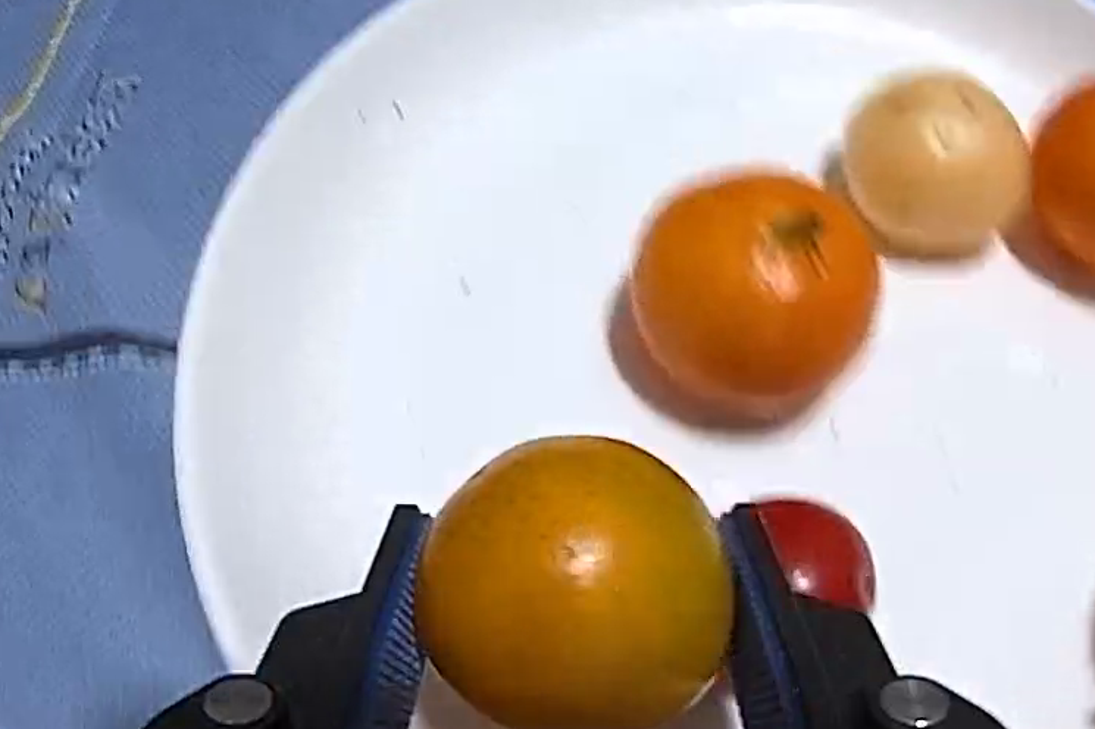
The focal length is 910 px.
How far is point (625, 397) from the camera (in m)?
0.177
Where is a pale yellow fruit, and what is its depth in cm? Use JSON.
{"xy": [939, 166], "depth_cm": 17.8}
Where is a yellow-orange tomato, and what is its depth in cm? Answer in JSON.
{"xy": [751, 287], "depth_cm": 15.0}
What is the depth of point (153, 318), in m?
0.191
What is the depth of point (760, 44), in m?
0.227
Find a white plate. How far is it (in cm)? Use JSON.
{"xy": [418, 253], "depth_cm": 19.1}
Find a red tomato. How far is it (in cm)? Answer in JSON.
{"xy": [825, 559], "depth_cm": 13.1}
